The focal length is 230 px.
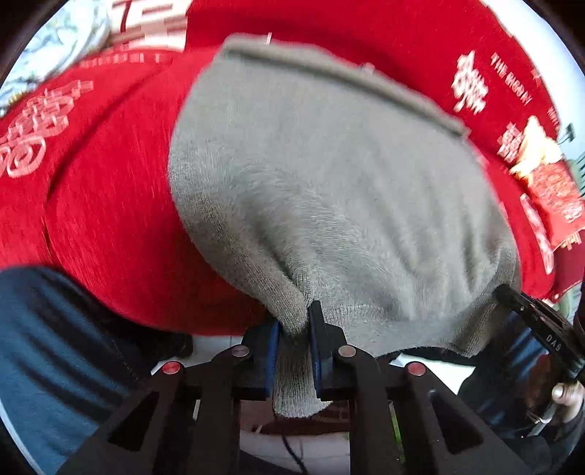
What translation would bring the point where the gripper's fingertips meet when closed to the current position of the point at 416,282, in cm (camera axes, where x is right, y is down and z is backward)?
(8.7, -1.1, -1.2)

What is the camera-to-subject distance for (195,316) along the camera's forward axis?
0.381 ft

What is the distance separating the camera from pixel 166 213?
116 millimetres

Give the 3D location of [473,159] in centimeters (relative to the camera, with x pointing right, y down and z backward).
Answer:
(30.2, -15.3, -26.8)

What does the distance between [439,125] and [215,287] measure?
0.384 m

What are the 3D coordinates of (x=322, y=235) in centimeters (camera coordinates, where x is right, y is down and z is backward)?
(1.6, -0.8, -12.8)

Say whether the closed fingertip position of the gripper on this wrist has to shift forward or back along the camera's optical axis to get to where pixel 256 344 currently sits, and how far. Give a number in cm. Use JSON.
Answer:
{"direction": "back", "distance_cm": 4.9}

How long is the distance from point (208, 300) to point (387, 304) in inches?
4.22

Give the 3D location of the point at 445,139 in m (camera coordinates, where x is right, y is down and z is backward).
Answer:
(0.234, -0.170, -0.260)

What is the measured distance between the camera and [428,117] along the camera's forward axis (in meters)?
0.254

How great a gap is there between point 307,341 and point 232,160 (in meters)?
0.113

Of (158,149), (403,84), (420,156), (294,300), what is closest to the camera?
(294,300)

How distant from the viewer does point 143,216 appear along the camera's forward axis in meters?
0.113

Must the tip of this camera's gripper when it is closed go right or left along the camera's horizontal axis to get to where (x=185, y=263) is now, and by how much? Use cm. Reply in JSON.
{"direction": "left", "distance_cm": 6.0}

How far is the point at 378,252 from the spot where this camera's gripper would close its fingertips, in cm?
6.4

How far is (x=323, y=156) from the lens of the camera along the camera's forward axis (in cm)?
15.4

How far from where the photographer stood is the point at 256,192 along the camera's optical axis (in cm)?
12.6

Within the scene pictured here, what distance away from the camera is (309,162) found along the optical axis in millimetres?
148

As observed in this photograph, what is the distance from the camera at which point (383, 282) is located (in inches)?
5.15

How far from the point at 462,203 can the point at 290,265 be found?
0.702 feet

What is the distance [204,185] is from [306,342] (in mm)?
102

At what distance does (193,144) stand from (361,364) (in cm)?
15.2

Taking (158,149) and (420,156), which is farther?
(420,156)

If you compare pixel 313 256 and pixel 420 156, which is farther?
pixel 420 156

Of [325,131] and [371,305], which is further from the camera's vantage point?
[325,131]

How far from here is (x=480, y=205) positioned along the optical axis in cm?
21.5

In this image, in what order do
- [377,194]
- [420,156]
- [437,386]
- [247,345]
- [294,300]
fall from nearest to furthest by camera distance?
[437,386]
[247,345]
[294,300]
[377,194]
[420,156]
